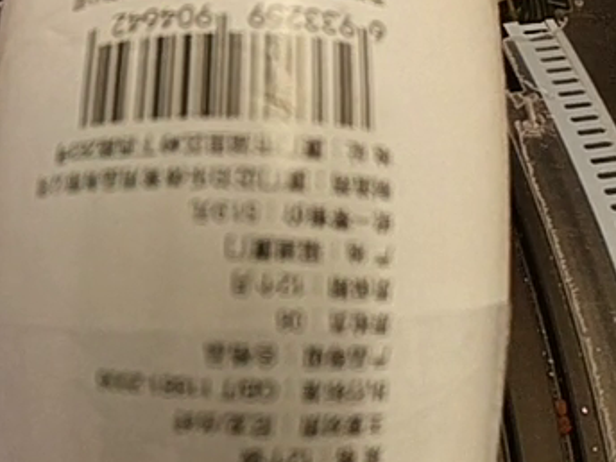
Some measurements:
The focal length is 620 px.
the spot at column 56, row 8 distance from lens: 5 cm.
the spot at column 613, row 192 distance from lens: 31 cm.
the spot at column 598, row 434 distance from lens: 24 cm.
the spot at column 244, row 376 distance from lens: 4 cm.
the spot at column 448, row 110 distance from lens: 5 cm.
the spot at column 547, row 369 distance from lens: 27 cm.
